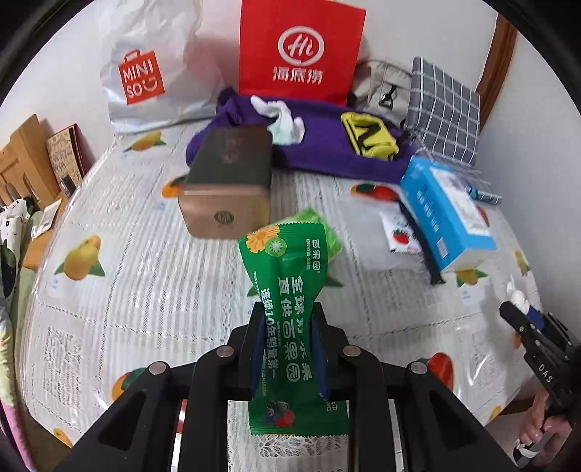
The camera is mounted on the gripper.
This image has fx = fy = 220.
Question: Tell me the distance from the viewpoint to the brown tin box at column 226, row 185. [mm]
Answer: That's 173 millimetres.

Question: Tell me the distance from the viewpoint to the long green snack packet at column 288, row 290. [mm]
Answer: That's 113 millimetres.

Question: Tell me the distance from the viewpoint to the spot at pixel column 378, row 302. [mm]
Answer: That's 198 millimetres.

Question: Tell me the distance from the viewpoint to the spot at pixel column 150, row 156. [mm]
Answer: That's 286 millimetres.

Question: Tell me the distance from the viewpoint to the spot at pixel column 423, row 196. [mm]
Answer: That's 248 millimetres.

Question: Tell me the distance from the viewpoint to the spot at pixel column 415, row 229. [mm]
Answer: That's 250 millimetres.

